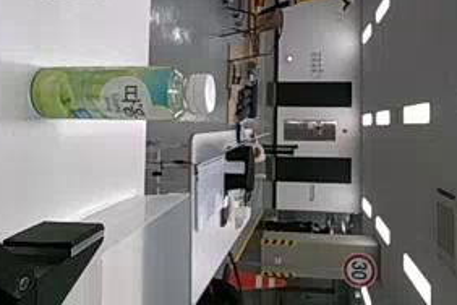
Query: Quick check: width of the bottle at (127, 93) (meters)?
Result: 0.048 meters
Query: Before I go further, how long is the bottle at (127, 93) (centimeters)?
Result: 17.8 centimeters
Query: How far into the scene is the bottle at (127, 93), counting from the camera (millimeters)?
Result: 324 millimeters
